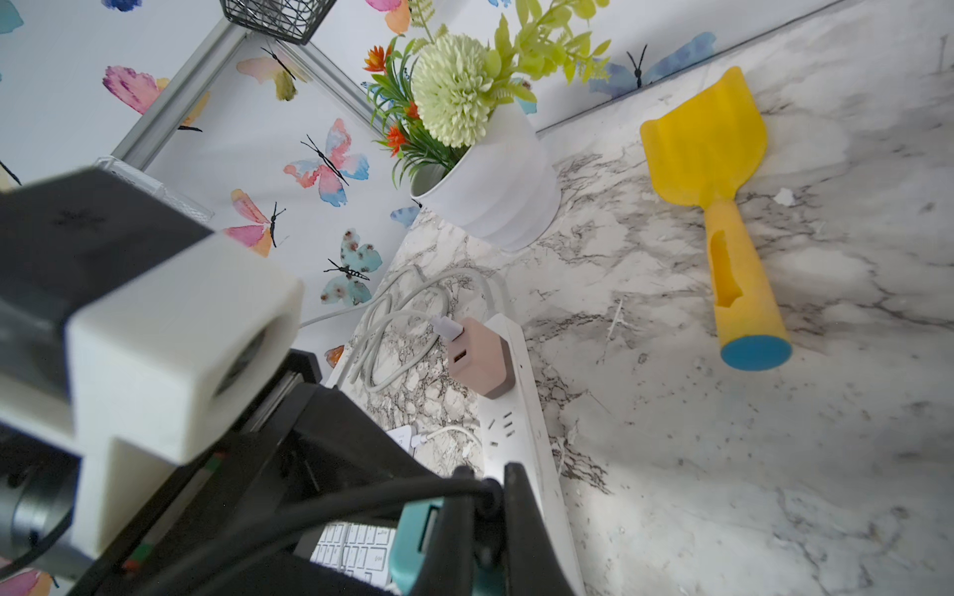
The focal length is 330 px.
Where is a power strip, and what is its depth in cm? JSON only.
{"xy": [515, 437], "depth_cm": 22.0}
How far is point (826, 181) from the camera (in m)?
0.18
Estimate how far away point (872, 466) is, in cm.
12.6
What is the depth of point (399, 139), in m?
0.29
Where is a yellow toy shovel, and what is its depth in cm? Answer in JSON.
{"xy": [707, 143], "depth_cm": 23.6}
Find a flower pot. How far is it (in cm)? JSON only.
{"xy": [498, 193], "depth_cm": 29.3}
